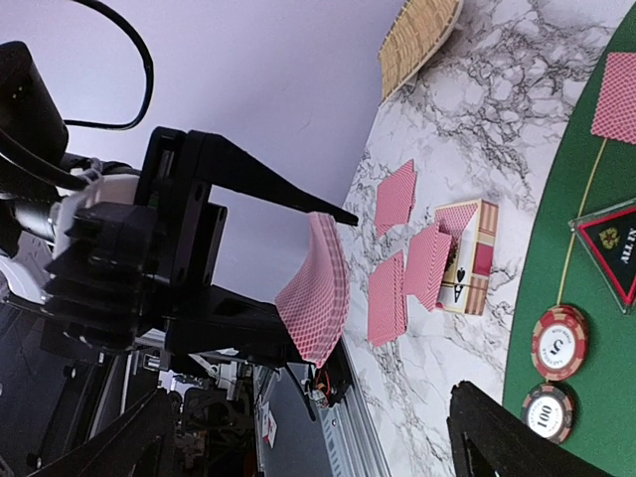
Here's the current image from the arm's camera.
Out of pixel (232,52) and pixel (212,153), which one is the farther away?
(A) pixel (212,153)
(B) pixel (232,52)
B
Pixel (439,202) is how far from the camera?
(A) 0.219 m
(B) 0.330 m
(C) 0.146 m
B
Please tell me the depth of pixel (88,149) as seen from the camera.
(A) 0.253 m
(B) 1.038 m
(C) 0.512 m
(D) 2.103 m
C
